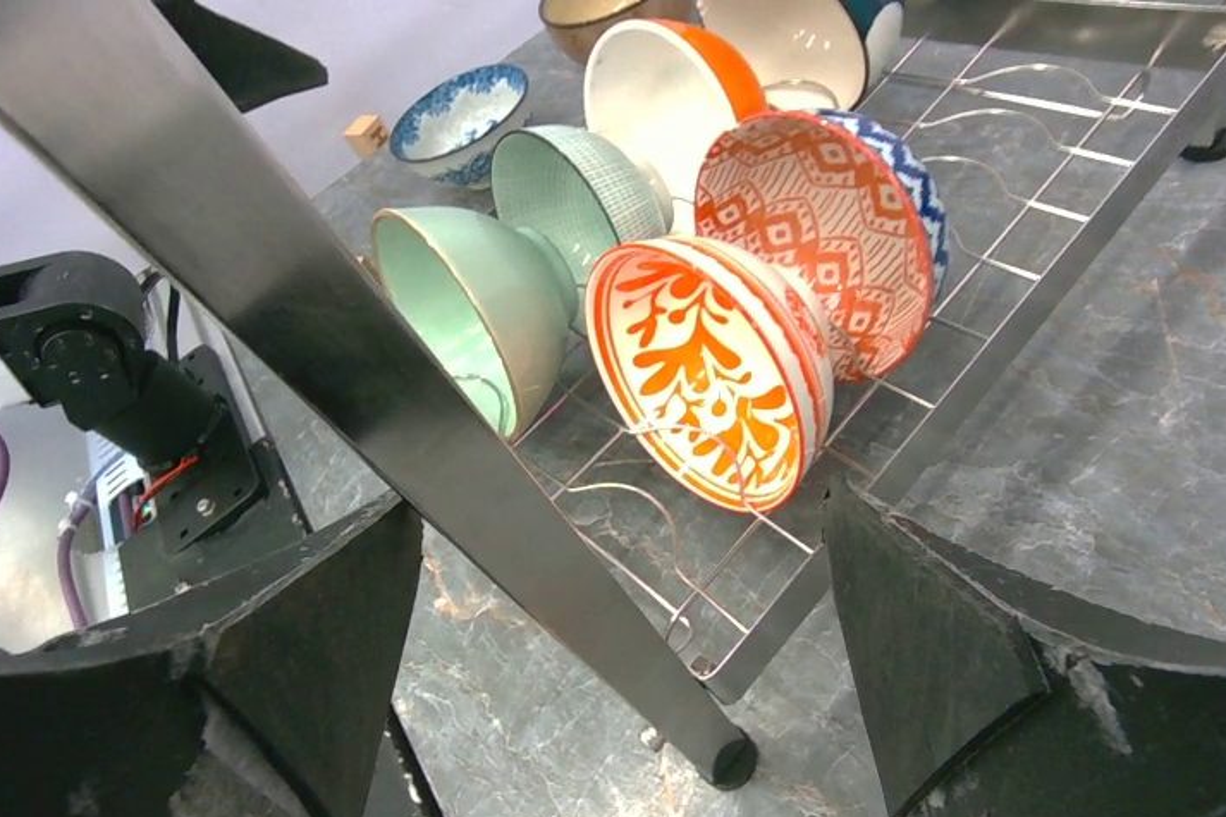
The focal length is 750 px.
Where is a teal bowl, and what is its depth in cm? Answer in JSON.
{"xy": [475, 274], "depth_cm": 29.9}
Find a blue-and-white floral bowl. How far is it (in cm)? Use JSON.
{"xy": [454, 124], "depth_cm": 61.4}
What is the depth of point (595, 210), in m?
0.340
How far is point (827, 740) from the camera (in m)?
0.276
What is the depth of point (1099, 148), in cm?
39.7
